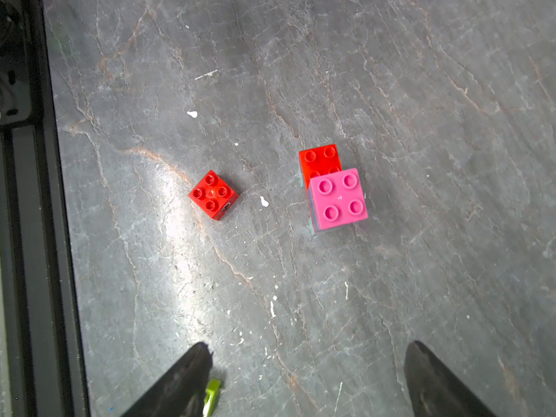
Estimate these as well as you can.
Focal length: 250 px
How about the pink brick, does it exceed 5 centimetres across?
no

